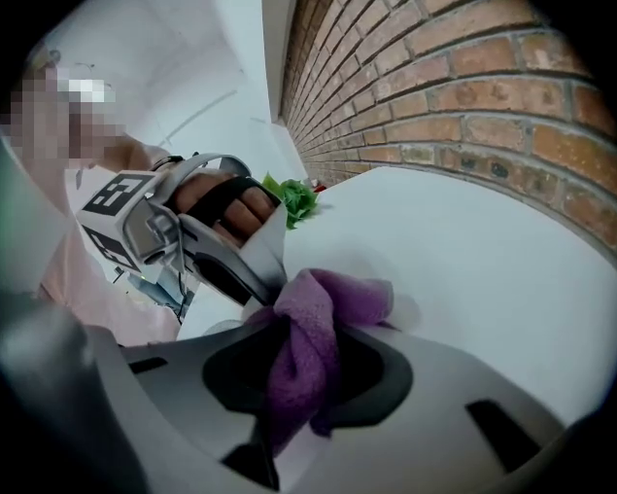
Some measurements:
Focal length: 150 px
Relative to the camera, is pixel (335,212) nearer than pixel (199,256)? Write 1 for yes and 0 for no. 0
Relative to the camera, is pixel (257,194) nearer than the bunched purple cloth at (314,334)? Write 1 for yes and 0 for no. 0
Relative to the camera, is pixel (332,374) nearer than pixel (426,144)? Write 1 for yes and 0 for no. 1
Relative to the camera, is pixel (225,123) nearer than pixel (300,314)? Write 1 for yes and 0 for no. 0
Determine the distance from pixel (426,144) to the bunched purple cloth at (314,334). 16.3 inches
what is distance between pixel (335,212) and pixel (225,123) 95.4 inches
